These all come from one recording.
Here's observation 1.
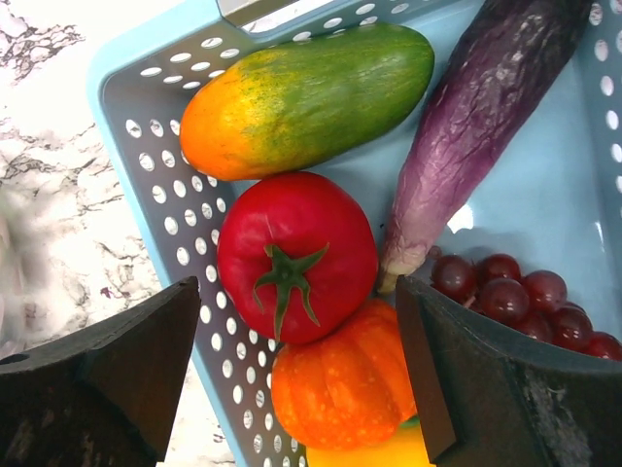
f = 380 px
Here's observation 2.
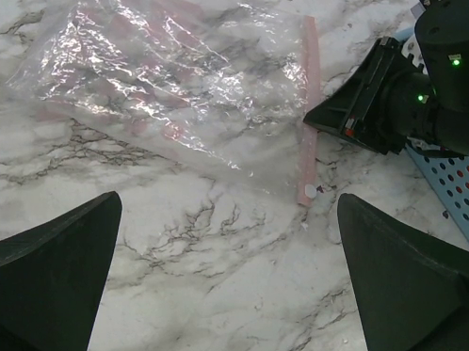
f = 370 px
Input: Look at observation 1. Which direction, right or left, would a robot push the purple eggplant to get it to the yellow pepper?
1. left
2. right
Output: 1
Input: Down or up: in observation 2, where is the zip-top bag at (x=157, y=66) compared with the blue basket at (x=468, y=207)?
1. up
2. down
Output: 1
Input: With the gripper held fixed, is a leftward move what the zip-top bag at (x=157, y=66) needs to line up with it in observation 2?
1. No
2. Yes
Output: 1
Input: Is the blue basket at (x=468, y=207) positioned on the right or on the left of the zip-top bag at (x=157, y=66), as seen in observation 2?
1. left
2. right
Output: 2
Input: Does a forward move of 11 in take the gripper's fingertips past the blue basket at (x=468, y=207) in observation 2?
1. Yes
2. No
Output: 1
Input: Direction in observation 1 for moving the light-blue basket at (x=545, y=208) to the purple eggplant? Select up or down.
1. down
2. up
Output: 2
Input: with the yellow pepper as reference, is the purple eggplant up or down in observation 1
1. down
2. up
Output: 2
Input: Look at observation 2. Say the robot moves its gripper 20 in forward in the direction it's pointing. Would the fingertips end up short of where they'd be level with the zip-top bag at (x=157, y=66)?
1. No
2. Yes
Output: 1
